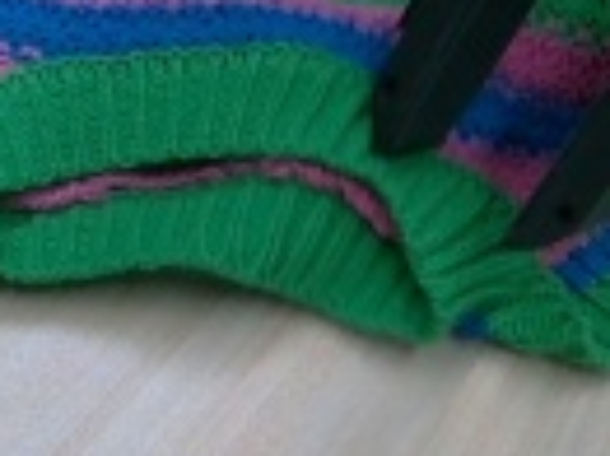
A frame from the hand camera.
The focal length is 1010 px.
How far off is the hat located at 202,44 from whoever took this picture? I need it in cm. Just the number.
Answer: 18.6
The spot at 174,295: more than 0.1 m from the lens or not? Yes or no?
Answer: yes
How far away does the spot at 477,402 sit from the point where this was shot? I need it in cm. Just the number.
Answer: 17.8
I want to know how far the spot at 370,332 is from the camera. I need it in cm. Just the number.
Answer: 18.3
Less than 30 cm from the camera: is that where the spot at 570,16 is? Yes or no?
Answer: yes
